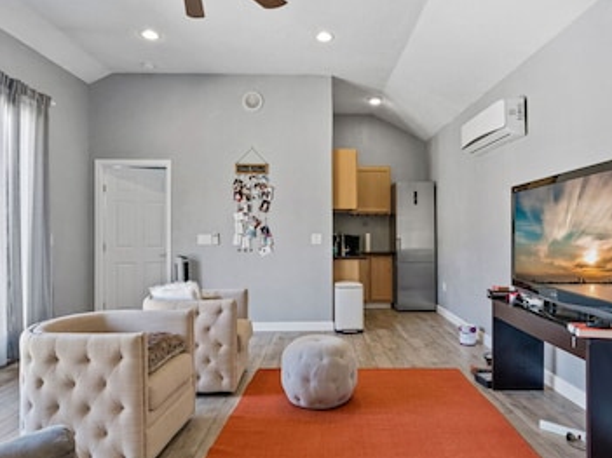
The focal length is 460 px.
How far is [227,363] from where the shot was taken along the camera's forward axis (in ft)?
10.5

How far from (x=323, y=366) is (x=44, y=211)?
331 centimetres

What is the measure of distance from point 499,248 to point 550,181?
150 centimetres

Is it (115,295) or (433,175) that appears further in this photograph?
(433,175)

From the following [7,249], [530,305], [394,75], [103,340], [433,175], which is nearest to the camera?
[103,340]

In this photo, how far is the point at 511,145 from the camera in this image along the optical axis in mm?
3932

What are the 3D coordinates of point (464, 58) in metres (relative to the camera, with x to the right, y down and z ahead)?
(1.47, -1.57, 4.16)

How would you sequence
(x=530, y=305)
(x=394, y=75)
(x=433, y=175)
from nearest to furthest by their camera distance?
(x=530, y=305)
(x=394, y=75)
(x=433, y=175)

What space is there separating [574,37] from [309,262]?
11.4 feet

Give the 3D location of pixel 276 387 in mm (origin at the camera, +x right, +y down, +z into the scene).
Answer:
(-210, 1170, 3370)

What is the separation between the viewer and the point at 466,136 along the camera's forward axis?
4.65 m

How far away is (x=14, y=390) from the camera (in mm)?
3432

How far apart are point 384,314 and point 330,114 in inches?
116

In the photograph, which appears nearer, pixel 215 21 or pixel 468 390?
pixel 468 390

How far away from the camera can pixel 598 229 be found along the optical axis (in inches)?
88.4

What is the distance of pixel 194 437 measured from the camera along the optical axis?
2.59 metres

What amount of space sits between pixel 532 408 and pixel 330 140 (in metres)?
3.57

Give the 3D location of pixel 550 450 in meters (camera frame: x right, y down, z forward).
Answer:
(1.29, 1.16, 2.35)

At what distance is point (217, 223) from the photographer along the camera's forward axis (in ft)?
18.0

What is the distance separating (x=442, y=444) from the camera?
2423mm

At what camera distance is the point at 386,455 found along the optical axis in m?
2.32

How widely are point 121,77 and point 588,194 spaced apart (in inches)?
204

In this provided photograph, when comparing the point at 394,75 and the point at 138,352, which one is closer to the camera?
the point at 138,352
